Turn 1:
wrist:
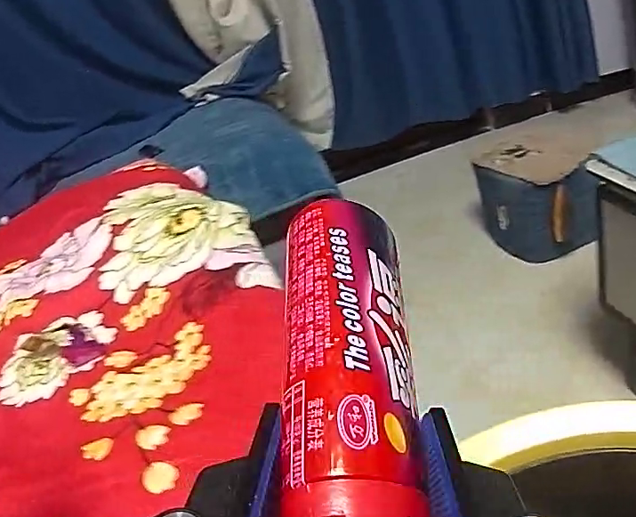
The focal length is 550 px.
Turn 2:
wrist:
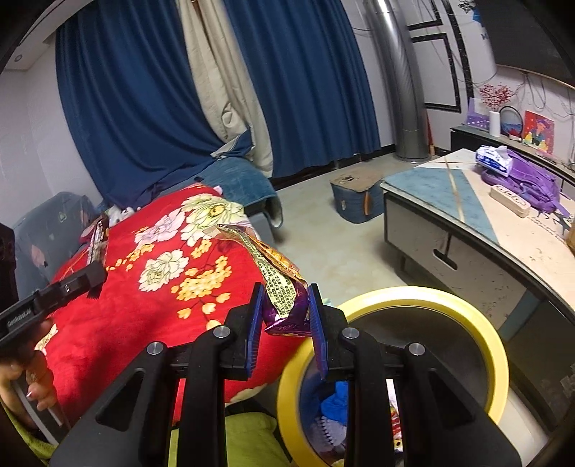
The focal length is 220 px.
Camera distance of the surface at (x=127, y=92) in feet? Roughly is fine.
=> 4
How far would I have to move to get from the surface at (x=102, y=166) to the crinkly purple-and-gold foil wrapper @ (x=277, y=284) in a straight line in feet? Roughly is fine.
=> 6
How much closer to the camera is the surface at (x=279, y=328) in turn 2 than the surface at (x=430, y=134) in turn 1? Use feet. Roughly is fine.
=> 7
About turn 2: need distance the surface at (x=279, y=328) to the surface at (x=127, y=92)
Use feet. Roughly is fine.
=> 7
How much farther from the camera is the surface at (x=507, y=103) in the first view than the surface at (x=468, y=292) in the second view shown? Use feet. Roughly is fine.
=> 5
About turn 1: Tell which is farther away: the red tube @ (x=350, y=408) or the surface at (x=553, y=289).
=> surface at (x=553, y=289)
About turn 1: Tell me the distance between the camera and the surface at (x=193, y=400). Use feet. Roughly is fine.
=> 1
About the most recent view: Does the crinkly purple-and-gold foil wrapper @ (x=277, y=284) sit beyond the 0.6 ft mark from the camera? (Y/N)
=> N.
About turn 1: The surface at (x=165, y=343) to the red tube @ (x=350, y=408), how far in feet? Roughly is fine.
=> 1
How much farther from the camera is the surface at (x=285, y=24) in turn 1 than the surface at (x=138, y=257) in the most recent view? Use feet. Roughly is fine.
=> 4
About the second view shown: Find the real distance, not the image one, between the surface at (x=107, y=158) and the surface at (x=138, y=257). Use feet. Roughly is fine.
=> 5
